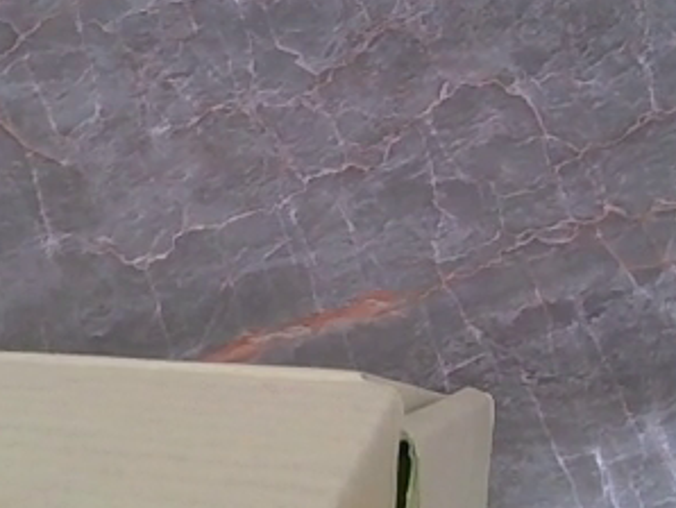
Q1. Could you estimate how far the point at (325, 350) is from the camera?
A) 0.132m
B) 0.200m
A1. B) 0.200m

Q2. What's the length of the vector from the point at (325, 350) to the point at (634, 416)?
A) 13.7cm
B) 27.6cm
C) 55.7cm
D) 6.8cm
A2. D) 6.8cm

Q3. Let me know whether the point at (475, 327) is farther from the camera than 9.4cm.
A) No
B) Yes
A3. B) Yes

